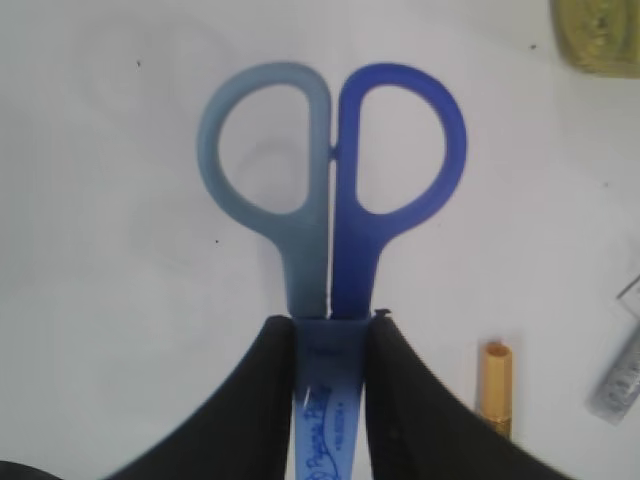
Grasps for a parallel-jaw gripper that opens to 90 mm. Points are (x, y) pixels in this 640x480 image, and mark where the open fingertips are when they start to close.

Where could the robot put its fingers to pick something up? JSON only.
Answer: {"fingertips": [[454, 389], [527, 378]]}

